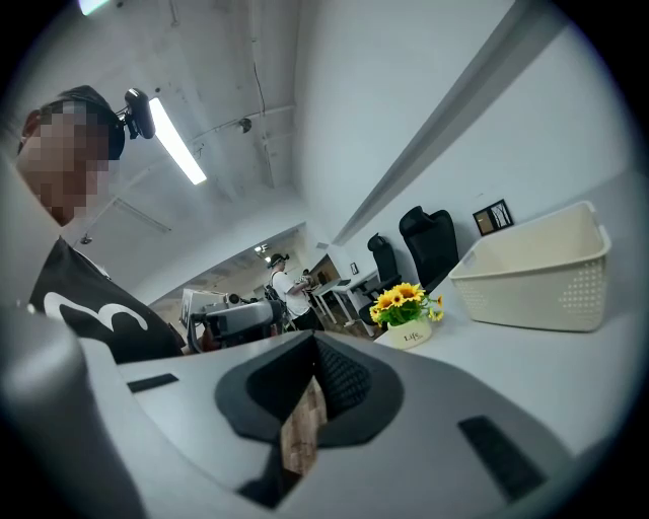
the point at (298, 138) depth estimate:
6 ft
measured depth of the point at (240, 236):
9 ft
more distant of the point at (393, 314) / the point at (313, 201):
The point at (313, 201)
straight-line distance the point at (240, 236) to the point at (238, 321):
10 ft
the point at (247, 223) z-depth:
9 ft
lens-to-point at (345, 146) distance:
4 ft
